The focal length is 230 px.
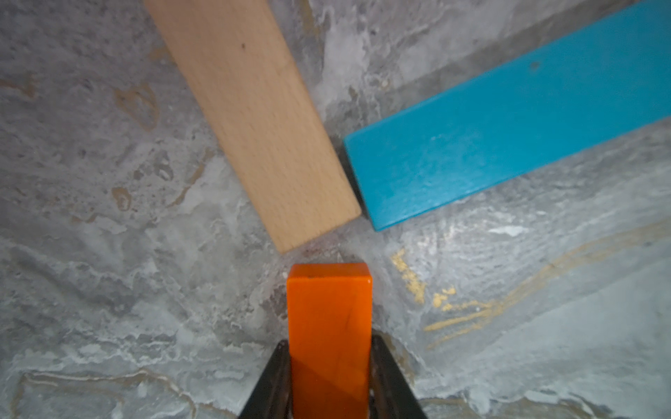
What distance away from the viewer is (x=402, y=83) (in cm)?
7.4

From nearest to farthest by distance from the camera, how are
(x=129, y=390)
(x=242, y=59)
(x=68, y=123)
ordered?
(x=242, y=59) → (x=68, y=123) → (x=129, y=390)

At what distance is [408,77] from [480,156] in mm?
32

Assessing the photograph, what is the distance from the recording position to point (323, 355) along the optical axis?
8.2cm

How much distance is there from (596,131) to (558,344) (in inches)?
3.15

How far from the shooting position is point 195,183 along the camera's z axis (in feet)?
0.28

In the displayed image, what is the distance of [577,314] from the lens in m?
0.09

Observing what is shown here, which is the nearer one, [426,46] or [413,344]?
[426,46]

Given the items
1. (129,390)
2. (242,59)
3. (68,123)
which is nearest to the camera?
(242,59)

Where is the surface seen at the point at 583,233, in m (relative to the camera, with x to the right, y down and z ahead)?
(0.090, 0.006, 0.083)

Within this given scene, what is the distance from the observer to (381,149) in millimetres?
67

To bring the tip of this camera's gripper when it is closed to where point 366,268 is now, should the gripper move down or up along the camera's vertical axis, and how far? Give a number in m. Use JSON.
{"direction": "up", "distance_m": 0.032}

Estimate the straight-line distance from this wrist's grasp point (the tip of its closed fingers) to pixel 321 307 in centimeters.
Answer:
2.6

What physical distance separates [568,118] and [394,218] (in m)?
0.05

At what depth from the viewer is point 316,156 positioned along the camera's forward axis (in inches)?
2.64

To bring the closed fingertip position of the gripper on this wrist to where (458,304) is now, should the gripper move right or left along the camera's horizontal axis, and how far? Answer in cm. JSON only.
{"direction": "right", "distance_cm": 5.1}

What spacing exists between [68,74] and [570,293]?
193mm

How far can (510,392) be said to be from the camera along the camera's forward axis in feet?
0.34

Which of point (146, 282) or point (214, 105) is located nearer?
point (214, 105)

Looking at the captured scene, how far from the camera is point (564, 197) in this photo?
3.18 inches

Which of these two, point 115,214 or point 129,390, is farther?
point 129,390

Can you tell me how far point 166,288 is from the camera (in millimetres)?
97

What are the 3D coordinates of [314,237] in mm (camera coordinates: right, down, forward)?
(-5, 7, 73)

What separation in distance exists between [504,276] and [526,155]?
1.79 inches

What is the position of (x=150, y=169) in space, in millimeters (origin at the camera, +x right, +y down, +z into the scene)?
(-65, -15, 85)

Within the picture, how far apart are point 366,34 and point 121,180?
98 mm

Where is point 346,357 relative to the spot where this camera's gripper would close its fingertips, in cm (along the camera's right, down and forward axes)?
(0.6, -0.3, -1.3)
